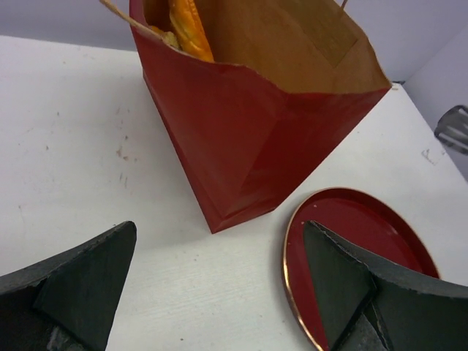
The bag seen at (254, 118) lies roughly 5 inches from the fingertips.
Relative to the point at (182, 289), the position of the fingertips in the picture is higher.
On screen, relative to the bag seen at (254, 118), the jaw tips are lower.
